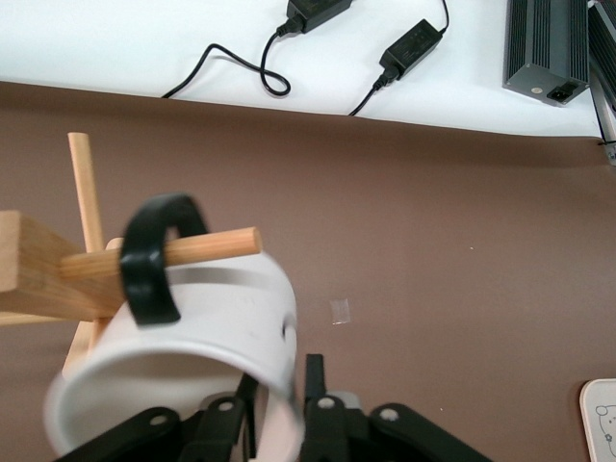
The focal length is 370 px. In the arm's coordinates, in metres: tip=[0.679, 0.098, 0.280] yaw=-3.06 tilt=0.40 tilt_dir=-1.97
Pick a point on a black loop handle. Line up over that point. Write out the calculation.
Black loop handle: pixel (164, 212)
Where the gripper would land: (287, 376)
Offset right in the picture ≈ -0.050 m
Offset up in the picture ≈ 0.061 m
Picture right, in the arm's axes = (cos(yaw), sin(yaw)) = (cos(-3.06), sin(-3.06)) = (-0.997, -0.082)
Picture up, in the arm's axes = (-sin(yaw), cos(yaw)) = (0.082, -0.997)
Move = offset right × picture right + offset up × picture up = -0.050 × (-0.997, -0.082) + 0.061 × (0.082, -0.997) = (0.055, -0.057) m
New position = tip + move = (0.679, 0.098) + (0.055, -0.057) = (0.734, 0.041) m
Distance to move = √(0.055² + (-0.057)²) = 0.079 m
Lined up to begin with (within 0.02 m)? 0.079 ≥ 0.02, so no
